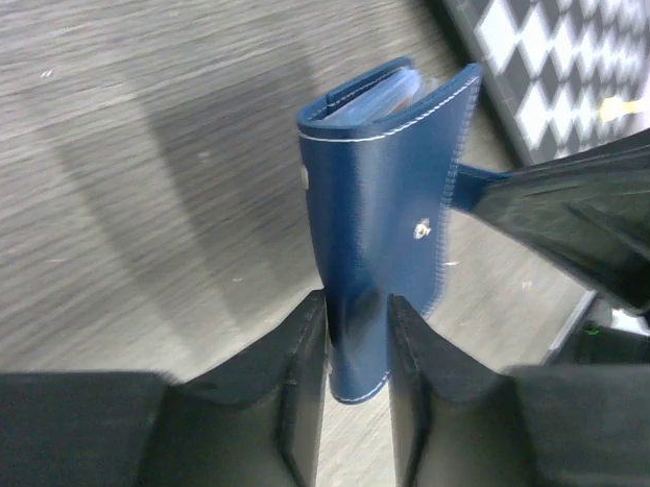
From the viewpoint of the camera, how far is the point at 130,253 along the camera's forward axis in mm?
165

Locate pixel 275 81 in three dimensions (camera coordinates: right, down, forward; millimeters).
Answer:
(-21, -69, 195)

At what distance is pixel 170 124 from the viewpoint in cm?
16.9

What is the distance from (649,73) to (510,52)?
343mm

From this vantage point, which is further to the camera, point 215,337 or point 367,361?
point 215,337

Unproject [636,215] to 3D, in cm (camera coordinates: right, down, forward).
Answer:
(11.8, -1.1, 16.0)

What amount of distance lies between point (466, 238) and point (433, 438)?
26.7 centimetres

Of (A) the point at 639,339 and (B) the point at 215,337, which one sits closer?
(B) the point at 215,337

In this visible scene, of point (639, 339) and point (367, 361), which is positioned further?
point (639, 339)

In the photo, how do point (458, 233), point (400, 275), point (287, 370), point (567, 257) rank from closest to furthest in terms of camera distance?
point (287, 370), point (400, 275), point (567, 257), point (458, 233)

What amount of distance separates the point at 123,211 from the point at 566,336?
1.462 ft

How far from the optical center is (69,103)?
0.148 meters

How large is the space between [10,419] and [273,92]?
17.9 centimetres

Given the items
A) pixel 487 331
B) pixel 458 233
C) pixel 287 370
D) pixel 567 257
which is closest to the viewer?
pixel 287 370

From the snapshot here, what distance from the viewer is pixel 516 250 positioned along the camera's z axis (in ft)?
1.179

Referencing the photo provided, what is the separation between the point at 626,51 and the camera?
0.429m

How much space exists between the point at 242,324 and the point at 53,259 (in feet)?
0.249

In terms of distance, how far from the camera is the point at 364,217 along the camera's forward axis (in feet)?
0.372

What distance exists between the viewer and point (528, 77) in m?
0.300

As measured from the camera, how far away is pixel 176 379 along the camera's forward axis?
181mm

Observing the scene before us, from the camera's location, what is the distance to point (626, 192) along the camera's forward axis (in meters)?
0.157

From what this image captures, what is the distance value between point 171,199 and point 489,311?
259 millimetres

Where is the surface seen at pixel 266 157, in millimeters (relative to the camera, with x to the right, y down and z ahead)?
(-25, -37, 196)
